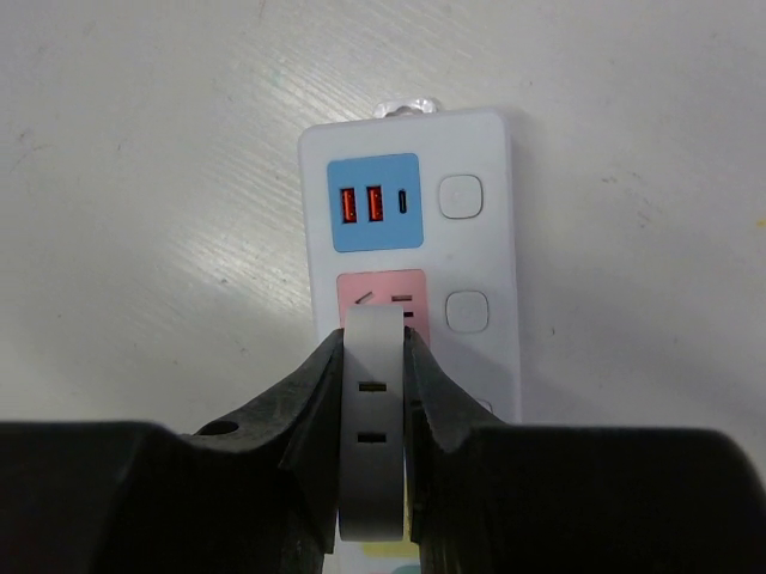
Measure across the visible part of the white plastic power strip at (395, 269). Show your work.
True size ≈ 7.5 cm
Edge pixels: (310, 273), (515, 264)
Size in the image = √((515 − 310)² + (273 − 264)²) = 205 px
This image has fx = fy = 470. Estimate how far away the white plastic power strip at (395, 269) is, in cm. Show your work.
Distance from the camera = focal length × true size ÷ size in the image = 470 × 7.5 ÷ 205 = 17.2 cm
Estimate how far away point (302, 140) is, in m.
0.171
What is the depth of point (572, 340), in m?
0.197
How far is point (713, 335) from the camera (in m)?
0.189
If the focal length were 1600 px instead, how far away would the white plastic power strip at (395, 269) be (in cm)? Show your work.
Distance from the camera = focal length × true size ÷ size in the image = 1600 × 7.5 ÷ 205 = 58.5 cm
